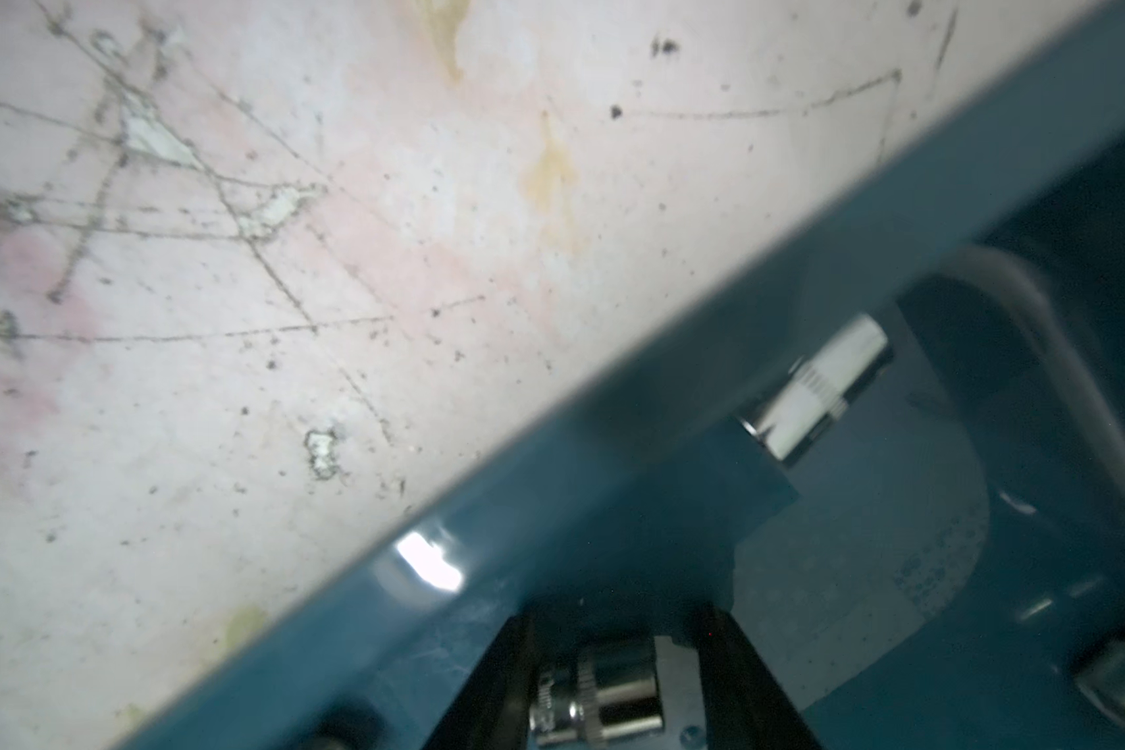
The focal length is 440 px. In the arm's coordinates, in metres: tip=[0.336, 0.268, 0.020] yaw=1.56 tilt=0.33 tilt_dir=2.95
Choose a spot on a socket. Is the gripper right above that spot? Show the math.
Socket: at (598, 699)
Where the gripper would land: (615, 639)
Gap right in the image ≈ -0.004 m
Gap up in the image ≈ -0.006 m
Image right, in the arm's axes = (cos(yaw), sin(yaw)) = (cos(1.56), sin(1.56)) = (0.011, 1.000)
Image up, in the arm's axes = (-sin(yaw), cos(yaw)) = (-1.000, 0.011)
Move = gap right * image right + gap up * image up = -0.004 * (0.011, 1.000) + (-0.006) * (-1.000, 0.011) = (0.006, -0.004) m
Target = tip + move = (0.336, 0.268) + (0.006, -0.004) = (0.342, 0.264) m
Distance to move = sqrt(0.006^2 + (-0.004)^2) = 0.007 m
Lined up (within 0.02 m)? 0.007 < 0.02, so yes
